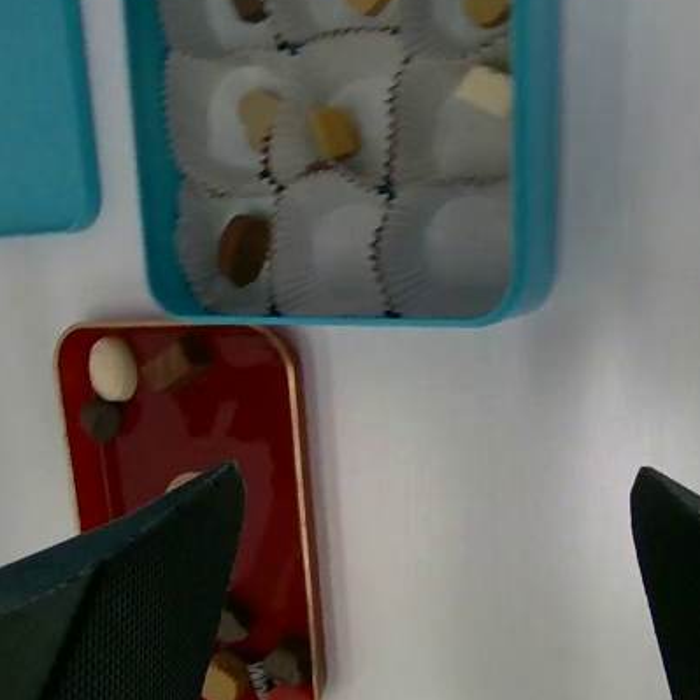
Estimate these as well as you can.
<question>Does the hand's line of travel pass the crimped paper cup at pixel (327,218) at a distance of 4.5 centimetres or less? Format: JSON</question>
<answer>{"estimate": false}</answer>
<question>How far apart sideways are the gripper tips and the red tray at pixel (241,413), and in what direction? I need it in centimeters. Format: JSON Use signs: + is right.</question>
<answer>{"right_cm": -11.4}</answer>
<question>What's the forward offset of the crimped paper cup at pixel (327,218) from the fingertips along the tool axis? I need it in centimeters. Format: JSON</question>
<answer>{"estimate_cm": 20.5}</answer>
